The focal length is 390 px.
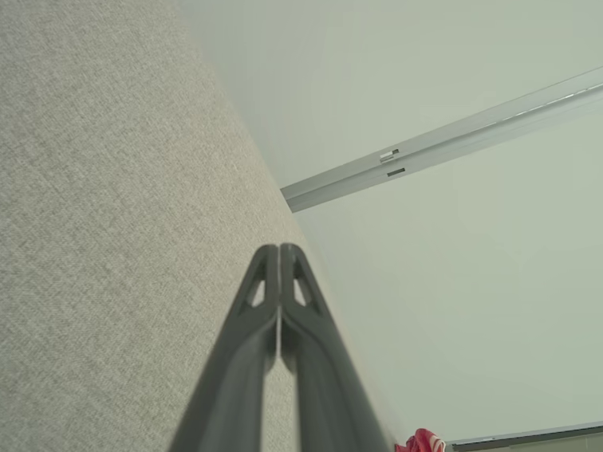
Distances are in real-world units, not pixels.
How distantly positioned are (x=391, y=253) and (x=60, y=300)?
2.693 feet

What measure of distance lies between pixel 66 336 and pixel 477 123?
756 mm

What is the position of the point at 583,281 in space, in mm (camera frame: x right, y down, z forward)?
(634, 125, 913)

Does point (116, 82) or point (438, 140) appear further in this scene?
point (438, 140)

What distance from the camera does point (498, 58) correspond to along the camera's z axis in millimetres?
672

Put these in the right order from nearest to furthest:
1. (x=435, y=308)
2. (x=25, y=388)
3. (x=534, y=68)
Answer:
(x=25, y=388), (x=534, y=68), (x=435, y=308)

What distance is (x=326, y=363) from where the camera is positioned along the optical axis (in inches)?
2.67

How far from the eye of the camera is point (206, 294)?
24.4 cm

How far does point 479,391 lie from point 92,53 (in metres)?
1.264

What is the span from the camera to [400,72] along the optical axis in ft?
2.265

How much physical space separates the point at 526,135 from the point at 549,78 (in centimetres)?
10.2

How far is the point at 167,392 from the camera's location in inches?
7.54

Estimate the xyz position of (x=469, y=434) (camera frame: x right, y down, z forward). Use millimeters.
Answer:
(533, 663, 1250)

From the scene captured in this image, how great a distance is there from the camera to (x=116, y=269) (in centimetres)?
18.5

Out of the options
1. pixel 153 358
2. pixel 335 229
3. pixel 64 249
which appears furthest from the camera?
pixel 335 229

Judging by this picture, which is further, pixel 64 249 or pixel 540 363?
pixel 540 363

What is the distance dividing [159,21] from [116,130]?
0.144 m

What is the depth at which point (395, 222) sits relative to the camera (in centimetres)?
86.9

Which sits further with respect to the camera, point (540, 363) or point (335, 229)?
point (540, 363)

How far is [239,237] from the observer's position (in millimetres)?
308

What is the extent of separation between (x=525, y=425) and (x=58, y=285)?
1428 mm

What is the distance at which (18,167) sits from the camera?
152 millimetres

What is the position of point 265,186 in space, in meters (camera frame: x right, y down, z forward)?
(-0.038, -0.041, 0.407)
